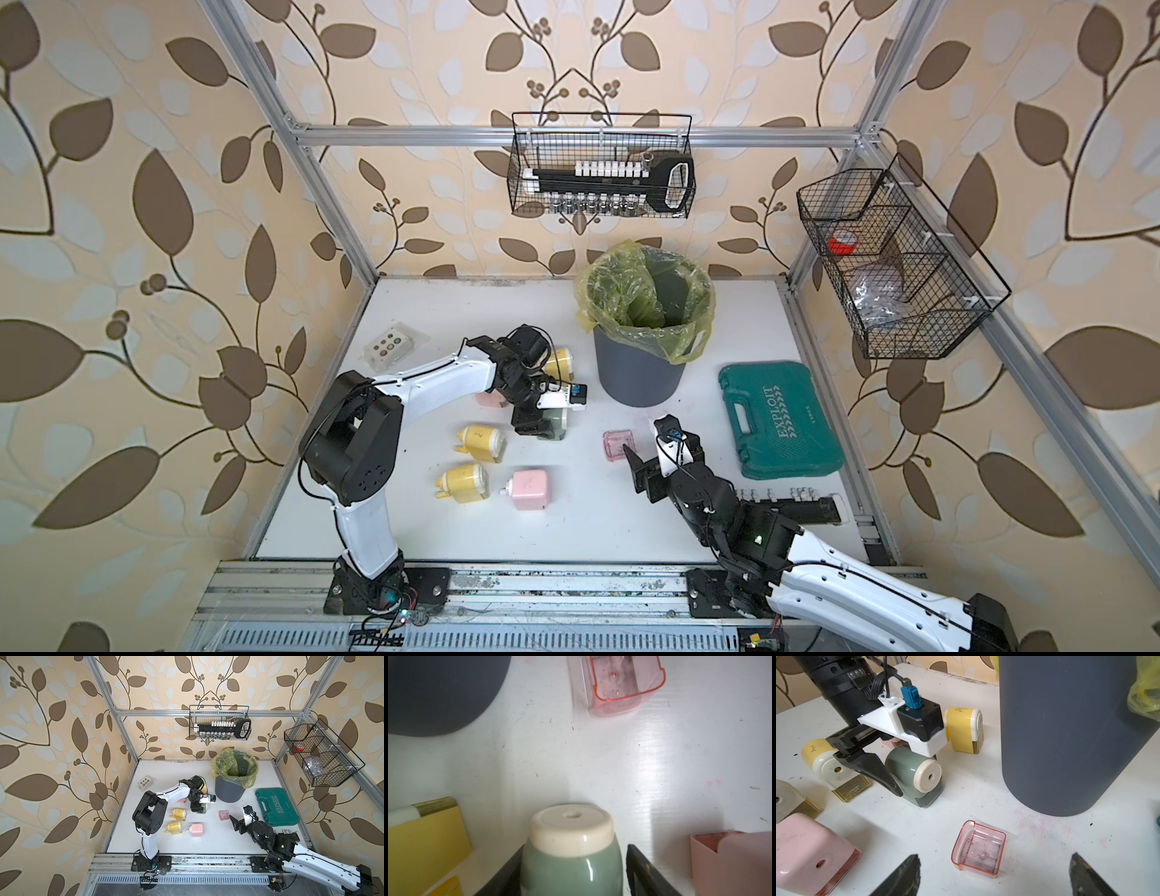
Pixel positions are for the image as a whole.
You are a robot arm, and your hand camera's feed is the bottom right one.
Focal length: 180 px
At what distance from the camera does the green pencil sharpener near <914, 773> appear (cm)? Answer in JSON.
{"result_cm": 25.5}

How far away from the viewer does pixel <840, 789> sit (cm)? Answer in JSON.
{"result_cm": 31.5}

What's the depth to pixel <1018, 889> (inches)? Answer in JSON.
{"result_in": 8.8}

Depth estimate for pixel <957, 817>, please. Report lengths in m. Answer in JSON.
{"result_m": 0.298}

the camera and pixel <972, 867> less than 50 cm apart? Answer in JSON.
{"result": true}

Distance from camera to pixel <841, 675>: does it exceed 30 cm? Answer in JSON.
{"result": false}

